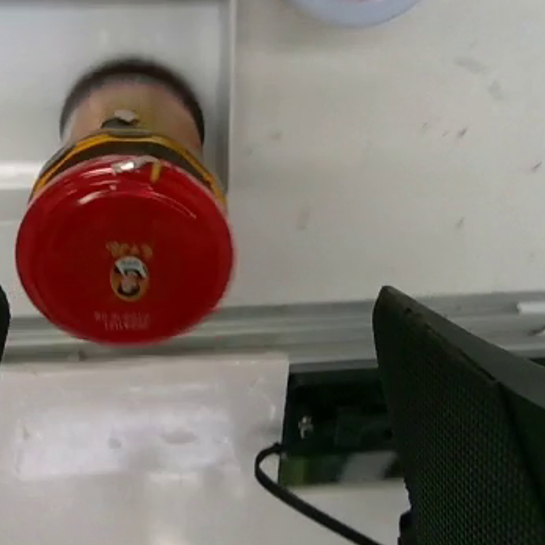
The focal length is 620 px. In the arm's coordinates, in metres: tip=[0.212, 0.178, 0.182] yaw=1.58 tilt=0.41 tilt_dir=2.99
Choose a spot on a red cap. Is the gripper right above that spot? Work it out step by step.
Red cap: pixel (126, 239)
Spot straight below the gripper: (186, 233)
Error right in the picture ≈ -0.017 m
Error up in the picture ≈ -0.002 m
Picture right, in the arm's axes = (cos(yaw), sin(yaw)) = (cos(1.58), sin(1.58)) = (-0.009, 1.000)
Picture up, in the arm's axes = (-sin(yaw), cos(yaw)) = (-1.000, -0.009)
Move = error right × picture right + error up × picture up = -0.017 × (-0.009, 1.000) + (-0.002) × (-1.000, -0.009) = (0.002, -0.017) m
New position = tip + move = (0.212, 0.178) + (0.002, -0.017) = (0.214, 0.161) m
Length of the move = √(0.002² + (-0.017)²) = 0.017 m
Lined up (within 0.02 m)? 0.017 < 0.02, so yes
